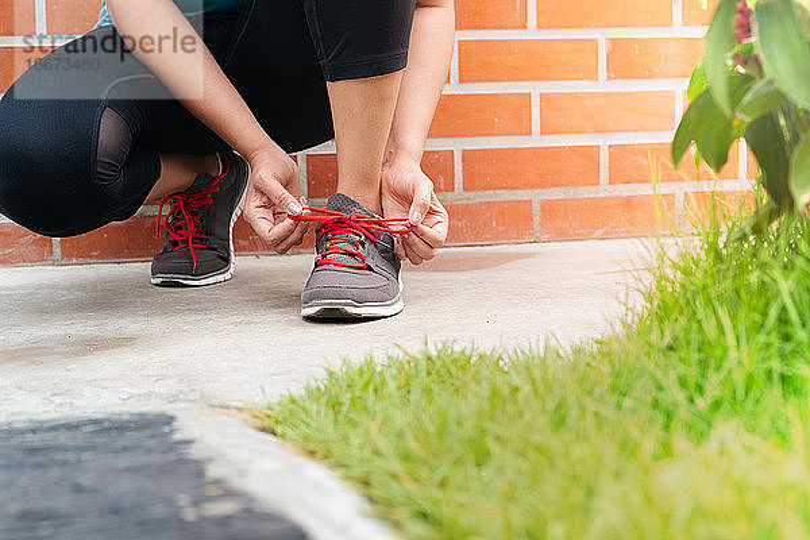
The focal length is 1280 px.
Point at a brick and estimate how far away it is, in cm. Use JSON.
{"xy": [330, 172], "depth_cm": 162.9}
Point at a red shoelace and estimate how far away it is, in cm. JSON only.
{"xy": [347, 228], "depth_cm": 125.9}
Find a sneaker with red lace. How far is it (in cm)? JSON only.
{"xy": [203, 227], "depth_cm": 144.2}
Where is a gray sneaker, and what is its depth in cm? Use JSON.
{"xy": [353, 266], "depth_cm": 123.7}
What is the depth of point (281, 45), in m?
1.328
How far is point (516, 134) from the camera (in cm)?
167.0
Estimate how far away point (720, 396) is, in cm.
90.9
